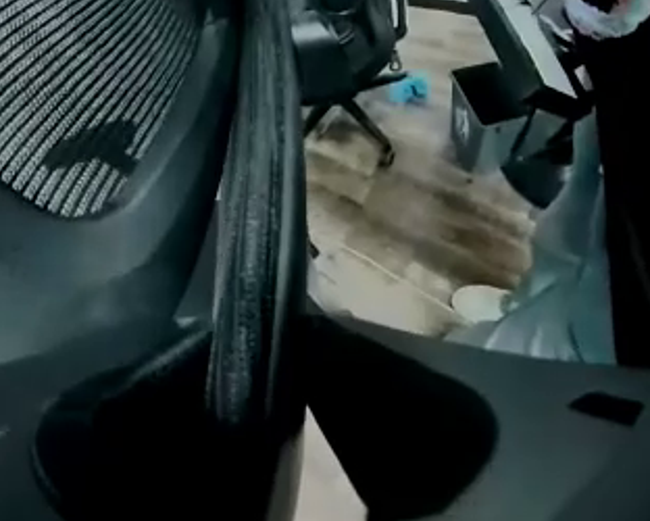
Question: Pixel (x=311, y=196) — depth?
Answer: I'd say 117.2 cm.

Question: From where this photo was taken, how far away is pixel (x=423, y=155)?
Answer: About 113.5 cm.

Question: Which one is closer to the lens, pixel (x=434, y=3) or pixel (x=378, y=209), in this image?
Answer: Pixel (x=378, y=209), by the look of it.

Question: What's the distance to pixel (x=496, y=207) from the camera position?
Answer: Its depth is about 103.5 cm.

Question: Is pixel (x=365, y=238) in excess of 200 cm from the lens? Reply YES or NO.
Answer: NO

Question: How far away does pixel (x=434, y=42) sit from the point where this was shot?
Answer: Looks like 128.3 cm.

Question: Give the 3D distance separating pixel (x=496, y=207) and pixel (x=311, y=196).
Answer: About 65.1 cm, straight-line.

